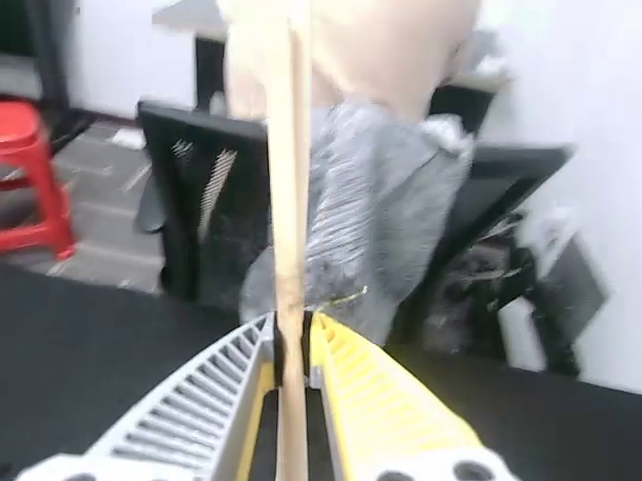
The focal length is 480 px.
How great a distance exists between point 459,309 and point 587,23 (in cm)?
88.7

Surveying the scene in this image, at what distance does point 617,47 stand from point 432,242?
1.134m

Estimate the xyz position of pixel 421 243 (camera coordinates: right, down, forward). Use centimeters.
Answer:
(10.0, 0.3, 48.2)

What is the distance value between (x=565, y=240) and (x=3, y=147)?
1.538m

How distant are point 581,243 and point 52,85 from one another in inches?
72.49

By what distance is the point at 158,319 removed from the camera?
0.518 metres

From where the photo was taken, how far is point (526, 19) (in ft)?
4.652

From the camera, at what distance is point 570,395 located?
1.812 feet

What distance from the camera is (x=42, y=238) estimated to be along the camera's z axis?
52.32 inches

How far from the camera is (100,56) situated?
5.801 ft

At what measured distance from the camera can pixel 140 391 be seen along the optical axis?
17.92 inches

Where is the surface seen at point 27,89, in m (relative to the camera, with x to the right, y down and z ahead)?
(-1.086, -0.559, 1.749)

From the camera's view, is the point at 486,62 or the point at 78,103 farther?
the point at 78,103

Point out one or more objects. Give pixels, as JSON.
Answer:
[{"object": "wooden chopstick", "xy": [290, 191]}]

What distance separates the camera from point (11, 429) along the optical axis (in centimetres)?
40.9

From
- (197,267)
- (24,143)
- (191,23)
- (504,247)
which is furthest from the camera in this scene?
(504,247)

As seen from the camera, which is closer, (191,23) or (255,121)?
(255,121)

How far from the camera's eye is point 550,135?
1.505 meters
